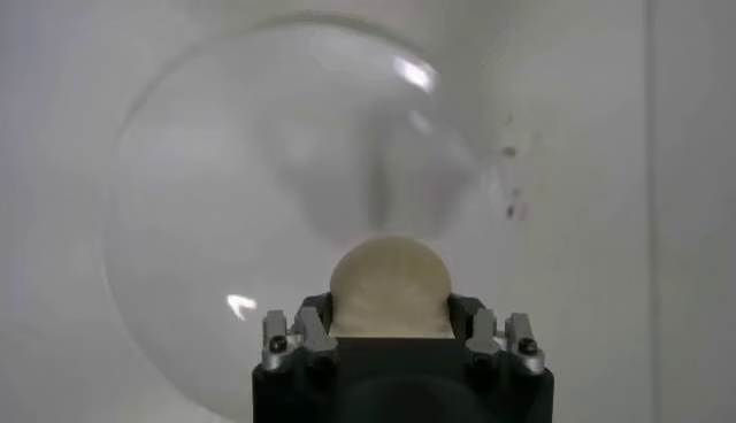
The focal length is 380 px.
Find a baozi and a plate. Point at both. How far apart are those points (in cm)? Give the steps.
Baozi: at (390, 287), depth ≈ 21.6 cm
Plate: at (230, 174), depth ≈ 30.1 cm
Gap in the image plane ≈ 14.4 cm
Depth gap = 30.1 − 21.6 = 8.5 cm
Total distance = √(gap in the image plane² + depth gap²) = √(14.4² + 8.5²) = 16.7 cm
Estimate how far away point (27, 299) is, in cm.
28.1
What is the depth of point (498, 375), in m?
0.143
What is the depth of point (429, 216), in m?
0.327
